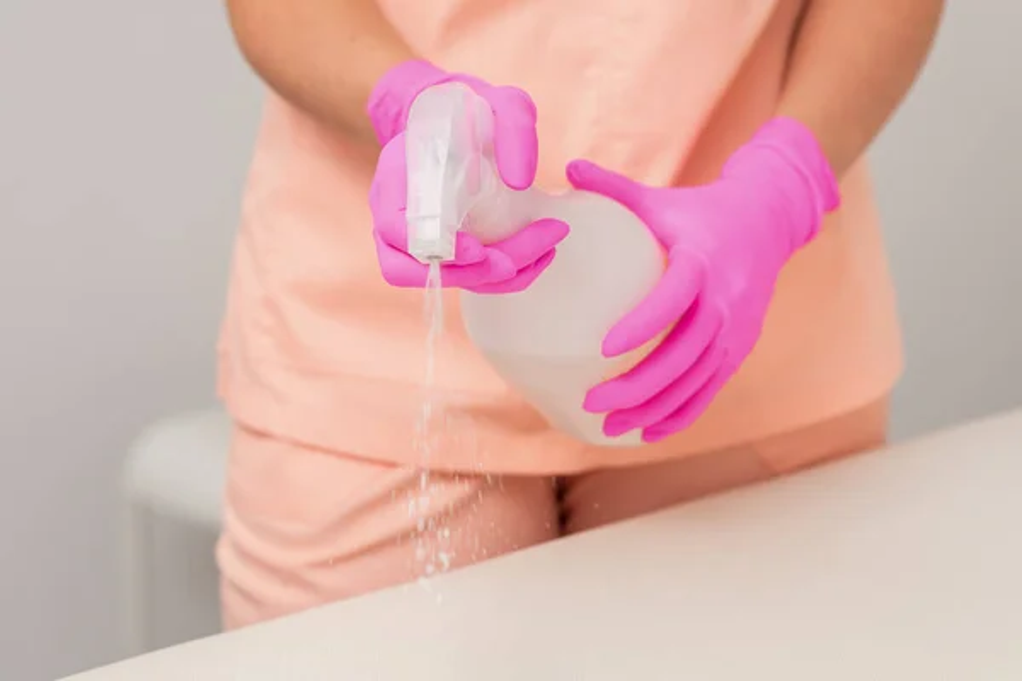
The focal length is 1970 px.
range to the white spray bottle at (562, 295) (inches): 38.9
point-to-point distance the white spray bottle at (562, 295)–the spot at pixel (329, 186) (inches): 9.4
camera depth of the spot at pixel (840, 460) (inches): 49.2
